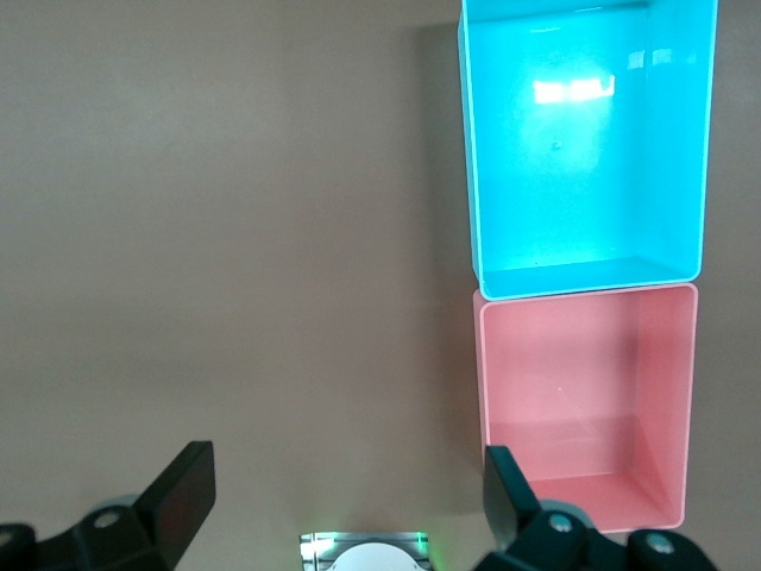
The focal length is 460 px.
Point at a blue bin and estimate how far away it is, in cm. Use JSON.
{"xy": [587, 92], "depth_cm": 54.5}
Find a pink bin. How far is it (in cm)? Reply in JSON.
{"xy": [585, 374], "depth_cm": 62.8}
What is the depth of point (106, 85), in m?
0.551
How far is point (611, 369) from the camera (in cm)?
62.6
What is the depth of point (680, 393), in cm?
54.6
